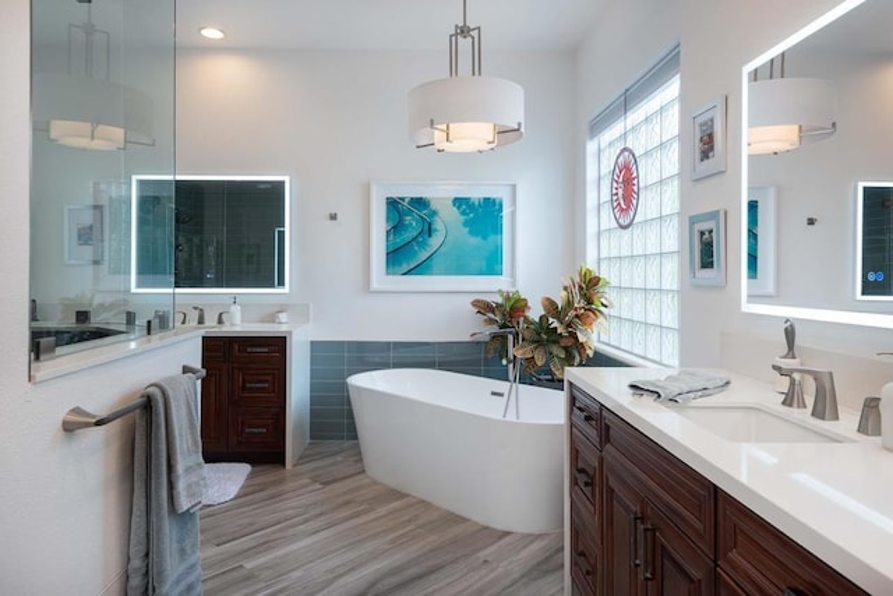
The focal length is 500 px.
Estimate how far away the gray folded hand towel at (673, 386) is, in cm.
155.1
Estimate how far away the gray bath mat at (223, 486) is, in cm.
321.7
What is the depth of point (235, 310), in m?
3.848
